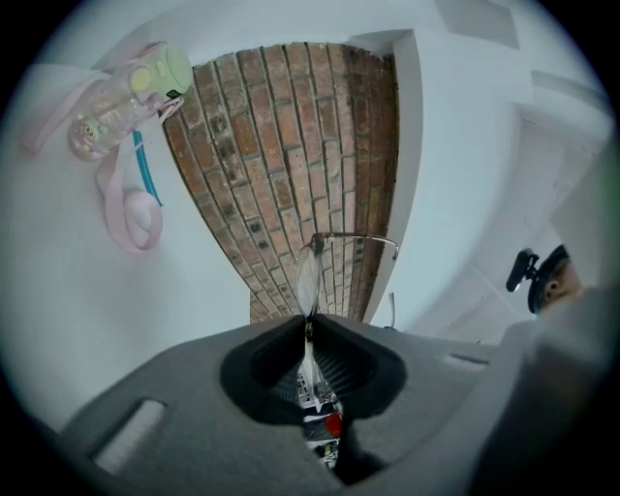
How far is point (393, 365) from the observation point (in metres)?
0.043

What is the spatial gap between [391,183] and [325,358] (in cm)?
64.4

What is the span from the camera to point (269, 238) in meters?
0.521

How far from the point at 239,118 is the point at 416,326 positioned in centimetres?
209.6

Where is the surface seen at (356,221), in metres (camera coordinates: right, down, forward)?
(0.198, -0.107, 0.598)

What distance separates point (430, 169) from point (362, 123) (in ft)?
0.837

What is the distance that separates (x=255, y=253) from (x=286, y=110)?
47.6 cm

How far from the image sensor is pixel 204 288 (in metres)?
0.338

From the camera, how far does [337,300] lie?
100.2cm

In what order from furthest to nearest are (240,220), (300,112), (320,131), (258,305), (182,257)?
(258,305), (240,220), (320,131), (300,112), (182,257)

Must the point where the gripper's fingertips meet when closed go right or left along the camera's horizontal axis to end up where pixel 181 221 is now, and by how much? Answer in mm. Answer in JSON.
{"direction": "left", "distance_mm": 335}

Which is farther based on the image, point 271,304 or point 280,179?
point 271,304

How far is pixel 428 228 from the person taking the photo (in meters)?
0.513

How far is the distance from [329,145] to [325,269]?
0.542 meters

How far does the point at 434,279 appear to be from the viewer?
88.9cm

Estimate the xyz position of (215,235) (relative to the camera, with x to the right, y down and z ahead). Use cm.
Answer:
(-32.2, -3.7, 44.7)

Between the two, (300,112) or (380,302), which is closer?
(300,112)

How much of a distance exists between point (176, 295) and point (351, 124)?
25.10 inches

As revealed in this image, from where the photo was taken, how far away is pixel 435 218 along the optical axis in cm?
48.6

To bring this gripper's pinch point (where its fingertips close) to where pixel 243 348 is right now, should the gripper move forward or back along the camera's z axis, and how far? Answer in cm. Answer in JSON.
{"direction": "back", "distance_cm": 5.7}

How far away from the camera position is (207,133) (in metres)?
0.274

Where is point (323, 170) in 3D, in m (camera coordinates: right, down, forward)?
(0.041, -0.242, 0.430)

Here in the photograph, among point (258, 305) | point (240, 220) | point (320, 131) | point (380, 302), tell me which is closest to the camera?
point (320, 131)

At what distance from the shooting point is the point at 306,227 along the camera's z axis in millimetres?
540

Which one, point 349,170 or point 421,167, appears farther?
point 349,170

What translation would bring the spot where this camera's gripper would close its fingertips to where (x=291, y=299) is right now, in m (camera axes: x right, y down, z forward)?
(-0.117, 0.251, 0.692)

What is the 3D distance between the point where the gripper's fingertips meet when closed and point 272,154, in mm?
415
